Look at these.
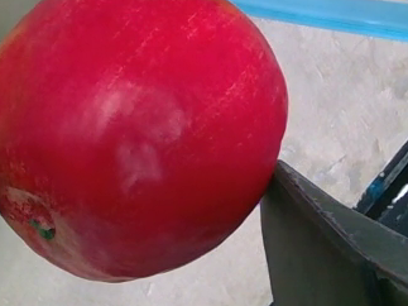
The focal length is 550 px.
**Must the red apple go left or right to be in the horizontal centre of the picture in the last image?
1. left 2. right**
2

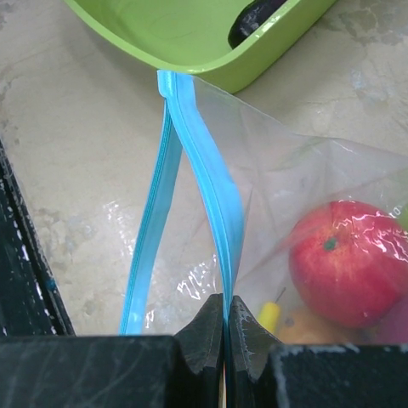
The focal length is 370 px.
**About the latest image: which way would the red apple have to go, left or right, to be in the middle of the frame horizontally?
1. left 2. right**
1

